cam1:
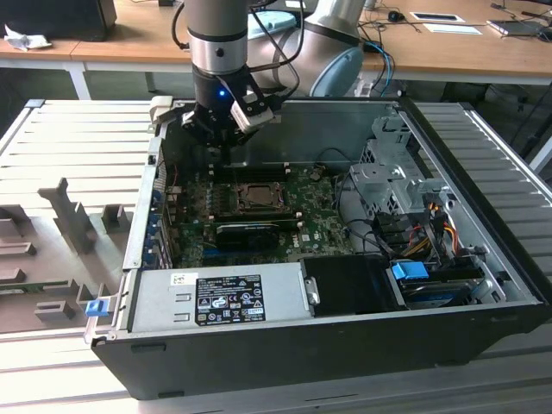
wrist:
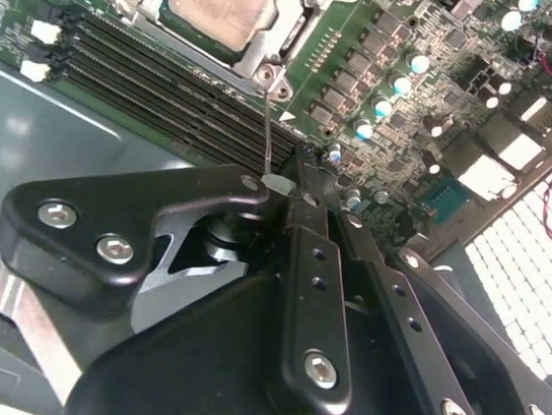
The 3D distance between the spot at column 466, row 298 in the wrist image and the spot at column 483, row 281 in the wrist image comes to 0.5 in.
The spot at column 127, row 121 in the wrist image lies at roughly 8.4 in from the camera.
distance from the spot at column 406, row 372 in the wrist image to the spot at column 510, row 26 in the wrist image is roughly 6.6 in
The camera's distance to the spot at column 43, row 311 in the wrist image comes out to 2.6 in.
